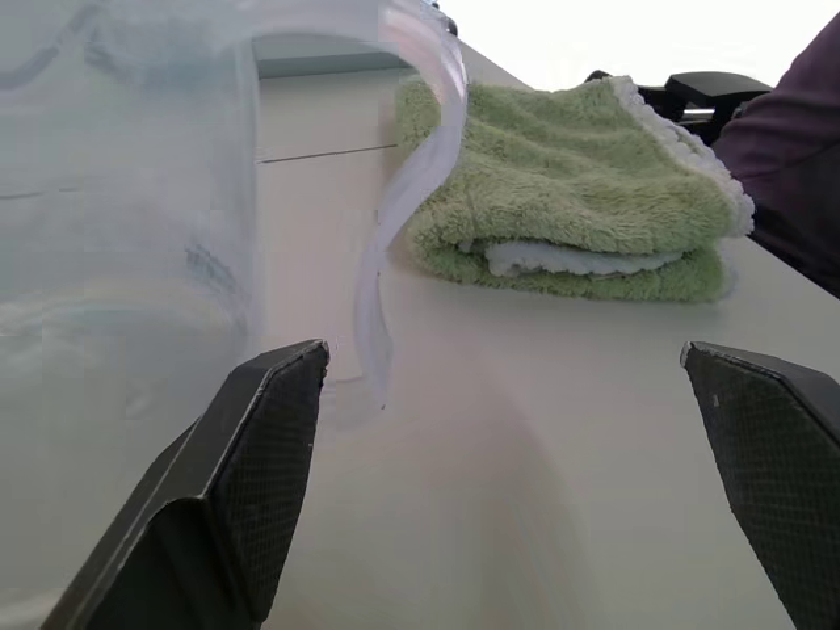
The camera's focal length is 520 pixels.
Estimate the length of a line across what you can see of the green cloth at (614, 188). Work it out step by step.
True span ≈ 10.9 cm
Edges: (450, 177), (747, 198)
Span in pixels = √((747 - 450)² + (198 - 177)²) = 298 px
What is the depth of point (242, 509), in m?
0.062
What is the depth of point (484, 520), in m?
0.119
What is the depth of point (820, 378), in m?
0.074
